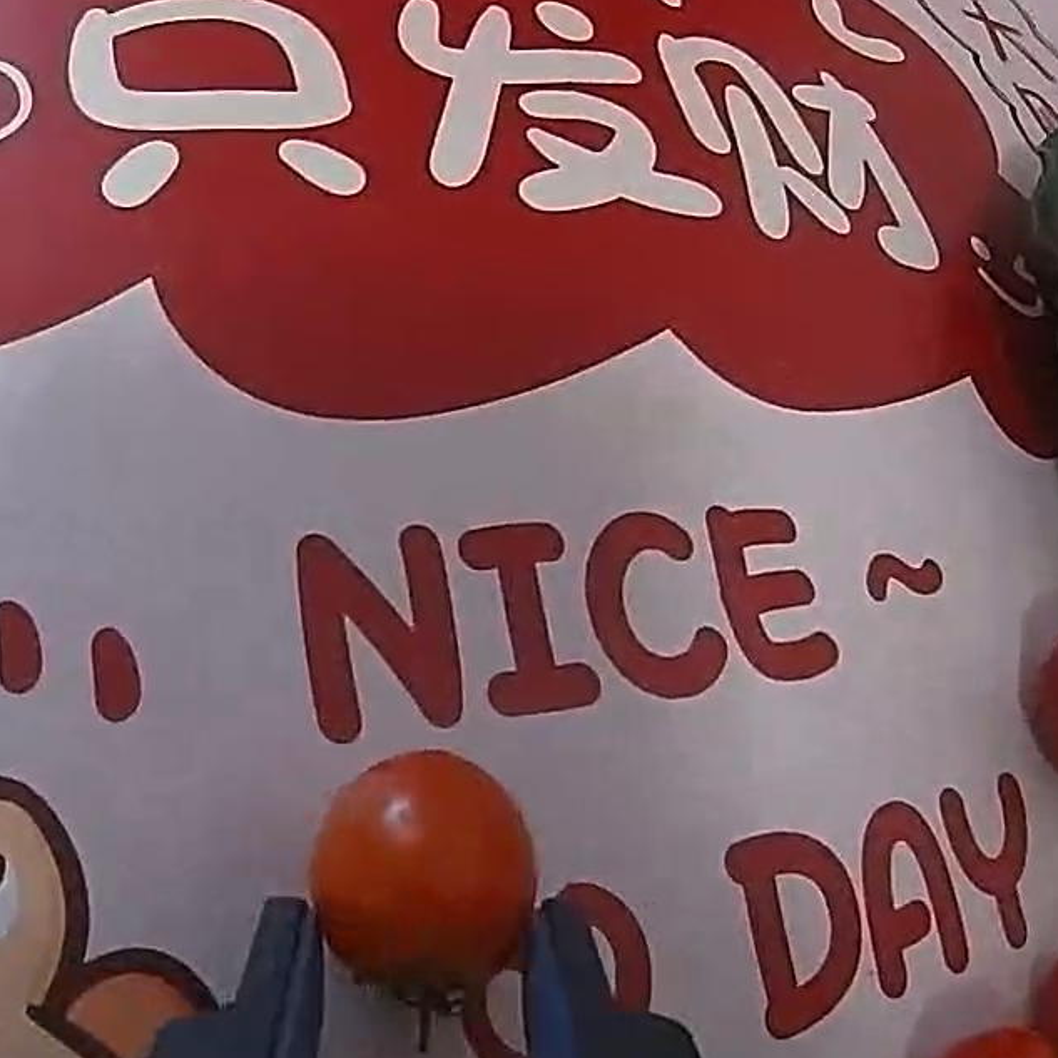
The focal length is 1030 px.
I'm wondering whether the smooth orange-red round tomato at column 425, row 879 is less wide than 1 cm.
nope
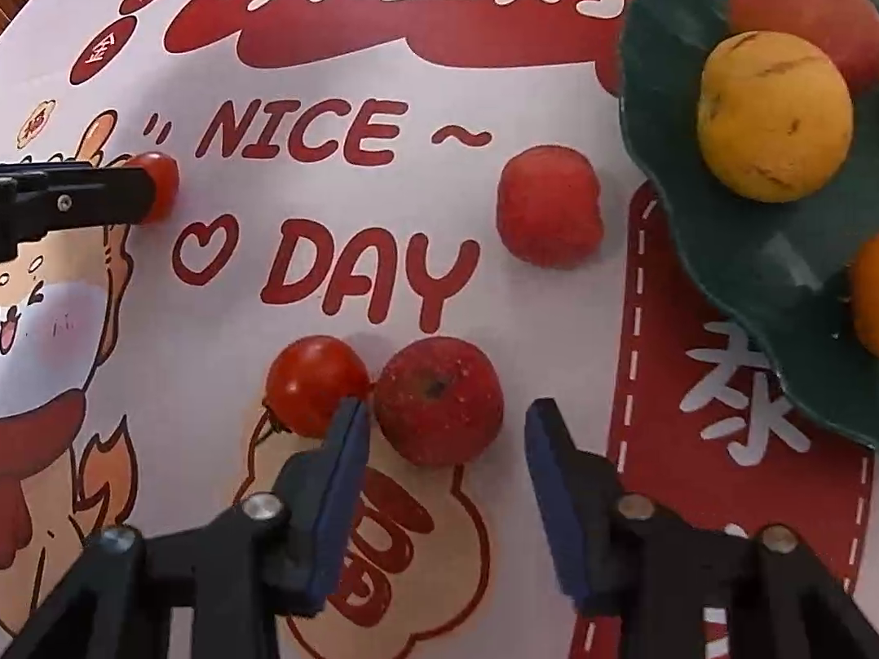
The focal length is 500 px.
I'm wondering whether the small red apple at column 437, row 395 is less wide than 1.2 cm.
nope
